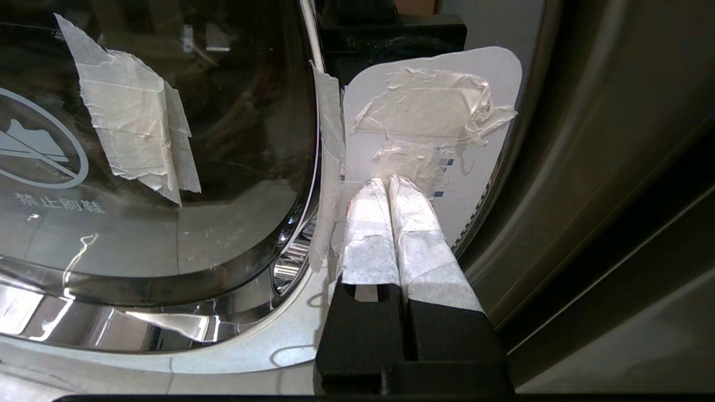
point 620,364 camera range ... 19.2cm
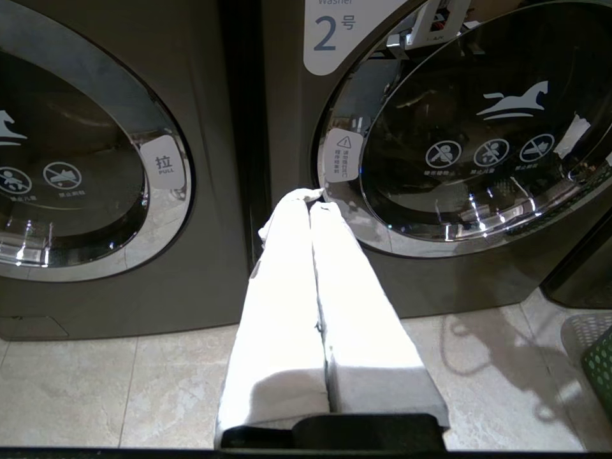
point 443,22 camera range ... 49.4cm
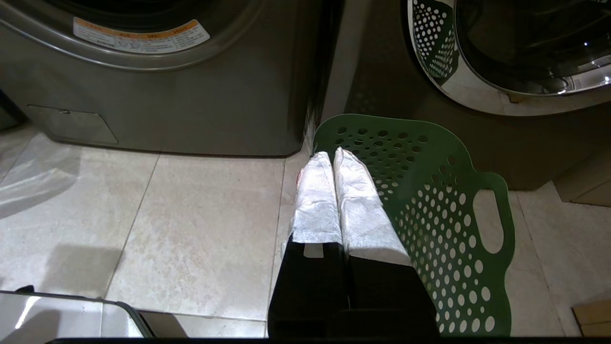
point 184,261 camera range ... 67.3cm
